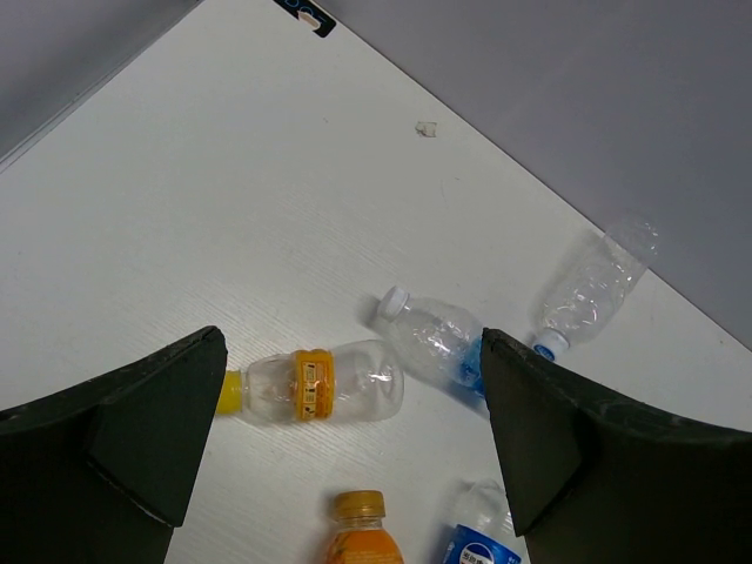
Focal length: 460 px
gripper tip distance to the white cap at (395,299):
25.8 cm
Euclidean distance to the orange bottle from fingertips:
25.2 cm
